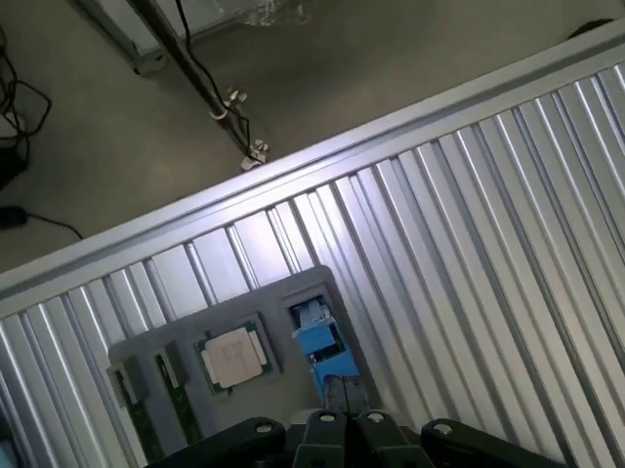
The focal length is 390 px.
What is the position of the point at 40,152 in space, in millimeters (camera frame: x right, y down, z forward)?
(-843, -268, 1182)

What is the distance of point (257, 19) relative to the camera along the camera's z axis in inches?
42.90

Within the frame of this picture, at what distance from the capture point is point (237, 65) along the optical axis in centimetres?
118.8

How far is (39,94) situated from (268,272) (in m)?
1.281

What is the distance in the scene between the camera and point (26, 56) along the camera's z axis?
120.1cm

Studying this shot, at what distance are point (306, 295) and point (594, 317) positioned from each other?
261 mm

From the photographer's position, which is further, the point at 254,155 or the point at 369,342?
the point at 254,155

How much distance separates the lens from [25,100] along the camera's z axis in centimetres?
119.2

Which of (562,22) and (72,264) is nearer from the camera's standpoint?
(72,264)

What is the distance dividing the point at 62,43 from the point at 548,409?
1534mm

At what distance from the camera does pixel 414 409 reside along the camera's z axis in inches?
13.18

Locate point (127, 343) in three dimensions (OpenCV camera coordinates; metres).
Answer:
(-0.157, 0.090, 0.326)

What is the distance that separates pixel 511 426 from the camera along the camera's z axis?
1.101 ft

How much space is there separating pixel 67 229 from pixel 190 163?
0.429 m

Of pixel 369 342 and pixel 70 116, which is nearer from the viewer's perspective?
pixel 369 342

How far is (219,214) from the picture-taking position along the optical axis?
13.35 inches

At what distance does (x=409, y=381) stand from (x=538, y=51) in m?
1.282

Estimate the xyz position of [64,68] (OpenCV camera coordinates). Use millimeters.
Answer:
(-780, -538, 1201)

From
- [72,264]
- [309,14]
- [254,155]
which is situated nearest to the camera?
[72,264]

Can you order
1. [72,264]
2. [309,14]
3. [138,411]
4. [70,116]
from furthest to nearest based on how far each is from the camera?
[70,116], [309,14], [72,264], [138,411]

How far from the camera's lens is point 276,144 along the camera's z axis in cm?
117.6

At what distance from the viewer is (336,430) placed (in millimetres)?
101

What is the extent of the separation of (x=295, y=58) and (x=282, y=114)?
0.596ft
